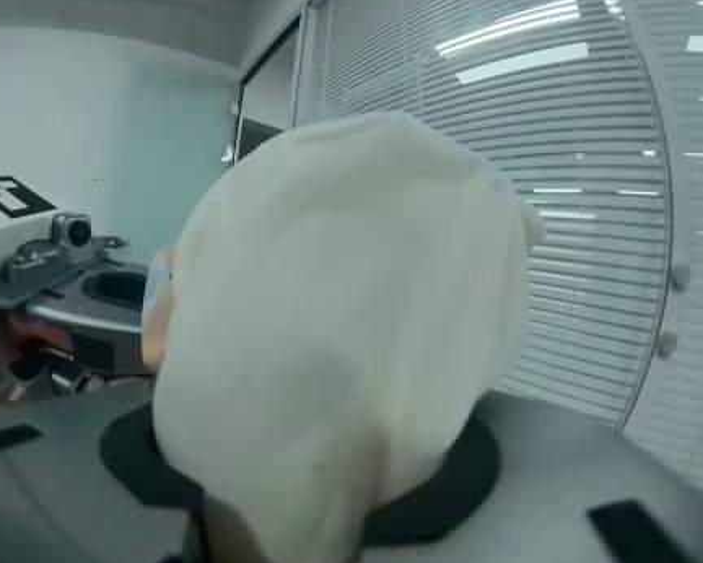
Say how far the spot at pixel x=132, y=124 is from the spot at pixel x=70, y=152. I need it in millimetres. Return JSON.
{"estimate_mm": 459}
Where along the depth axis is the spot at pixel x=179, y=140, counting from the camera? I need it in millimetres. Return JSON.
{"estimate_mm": 1225}
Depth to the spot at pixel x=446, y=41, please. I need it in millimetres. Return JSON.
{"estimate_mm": 461}
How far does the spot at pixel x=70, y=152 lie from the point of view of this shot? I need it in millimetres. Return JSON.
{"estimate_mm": 745}
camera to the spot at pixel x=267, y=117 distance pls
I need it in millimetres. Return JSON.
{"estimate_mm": 1640}
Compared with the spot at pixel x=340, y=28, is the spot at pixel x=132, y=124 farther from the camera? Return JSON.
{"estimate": true}
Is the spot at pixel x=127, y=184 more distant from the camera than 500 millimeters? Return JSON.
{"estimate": true}
